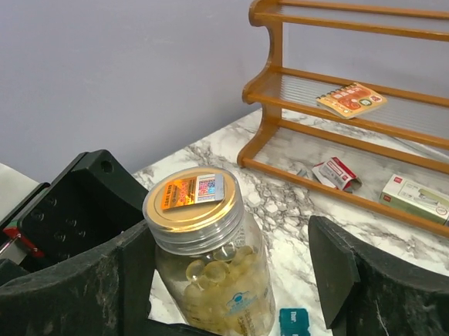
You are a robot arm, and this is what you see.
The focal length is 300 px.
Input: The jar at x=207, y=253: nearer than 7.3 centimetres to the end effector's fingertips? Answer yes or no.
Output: yes
